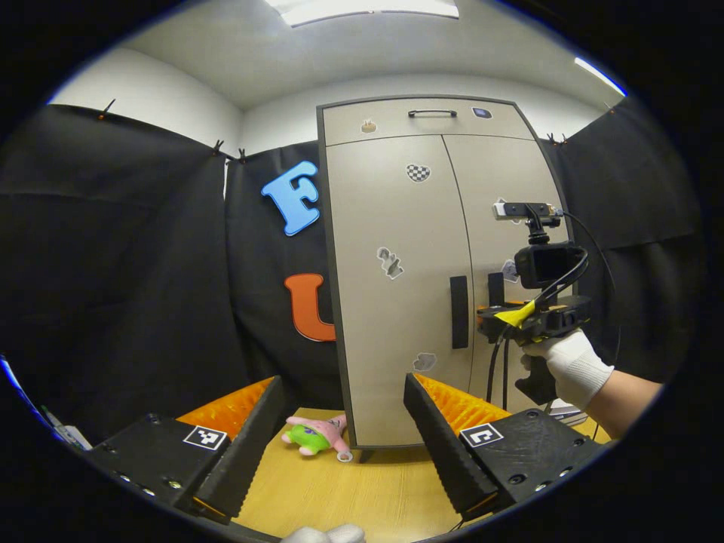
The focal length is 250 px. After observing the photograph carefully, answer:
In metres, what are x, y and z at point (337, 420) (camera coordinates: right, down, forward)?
(-0.074, 0.570, 0.668)

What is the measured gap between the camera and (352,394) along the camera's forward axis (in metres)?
0.438

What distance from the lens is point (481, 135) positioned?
0.403 metres

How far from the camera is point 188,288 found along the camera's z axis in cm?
67.7

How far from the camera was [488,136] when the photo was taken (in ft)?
1.304

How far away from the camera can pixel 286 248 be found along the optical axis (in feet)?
3.026

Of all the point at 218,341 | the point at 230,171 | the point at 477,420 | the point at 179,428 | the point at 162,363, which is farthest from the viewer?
the point at 230,171

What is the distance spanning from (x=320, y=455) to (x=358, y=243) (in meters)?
0.683

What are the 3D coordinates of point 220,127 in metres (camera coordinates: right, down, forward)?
(-0.916, -1.097, 1.125)

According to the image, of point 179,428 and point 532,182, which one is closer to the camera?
point 179,428

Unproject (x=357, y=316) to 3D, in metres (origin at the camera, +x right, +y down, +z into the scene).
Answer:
(-0.007, 0.093, 0.432)

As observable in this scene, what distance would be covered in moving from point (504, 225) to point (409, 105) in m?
0.368

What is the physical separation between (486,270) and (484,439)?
39.9 cm

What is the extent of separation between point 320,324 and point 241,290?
360 mm

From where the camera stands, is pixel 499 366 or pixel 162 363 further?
pixel 162 363

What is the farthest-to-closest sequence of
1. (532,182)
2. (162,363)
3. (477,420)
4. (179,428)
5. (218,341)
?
(218,341)
(162,363)
(532,182)
(477,420)
(179,428)

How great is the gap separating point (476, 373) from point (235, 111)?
2155 mm

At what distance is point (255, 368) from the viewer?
0.895 meters

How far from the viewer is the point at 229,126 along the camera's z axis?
120.5 cm

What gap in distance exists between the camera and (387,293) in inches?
16.77

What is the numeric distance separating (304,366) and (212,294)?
1.592 feet

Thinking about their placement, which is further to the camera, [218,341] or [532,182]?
[218,341]

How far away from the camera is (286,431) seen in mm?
563
